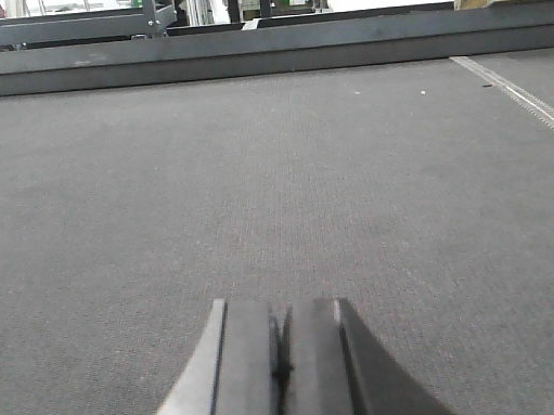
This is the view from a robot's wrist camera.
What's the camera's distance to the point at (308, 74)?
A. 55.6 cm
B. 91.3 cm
B
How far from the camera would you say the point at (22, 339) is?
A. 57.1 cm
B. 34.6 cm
B
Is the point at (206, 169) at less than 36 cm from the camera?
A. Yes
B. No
B
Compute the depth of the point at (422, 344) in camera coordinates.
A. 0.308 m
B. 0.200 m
A
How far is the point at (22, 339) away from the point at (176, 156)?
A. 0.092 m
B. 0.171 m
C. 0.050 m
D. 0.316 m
D
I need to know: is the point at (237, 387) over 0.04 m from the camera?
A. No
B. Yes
B
